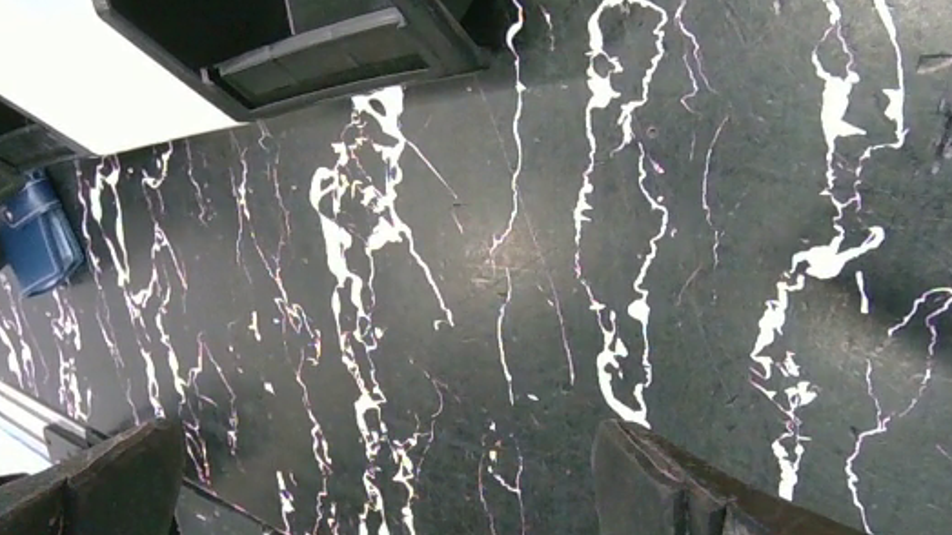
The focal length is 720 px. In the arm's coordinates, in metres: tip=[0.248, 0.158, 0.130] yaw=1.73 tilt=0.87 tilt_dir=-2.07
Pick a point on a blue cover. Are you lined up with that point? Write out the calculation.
Blue cover: pixel (33, 228)
Where the gripper would land, going straight down: (638, 301)
Error right in the picture ≈ -0.418 m
Error up in the picture ≈ -0.040 m (measured in the arm's xy plane; from this camera angle, the point appears above the landing spot)
Picture right, in the arm's axes = (cos(yaw), sin(yaw)) = (cos(1.73), sin(1.73)) = (-0.159, 0.987)
Picture up, in the arm's axes = (-sin(yaw), cos(yaw)) = (-0.987, -0.159)
Move = error right * picture right + error up * picture up = -0.418 * (-0.159, 0.987) + (-0.040) * (-0.987, -0.159) = (0.106, -0.406) m
Target = tip + move = (0.248, 0.158) + (0.106, -0.406) = (0.354, -0.248) m
Length of the move = sqrt(0.106^2 + (-0.406)^2) = 0.420 m
Lined up (within 0.02 m)? 0.420 >= 0.02, so no
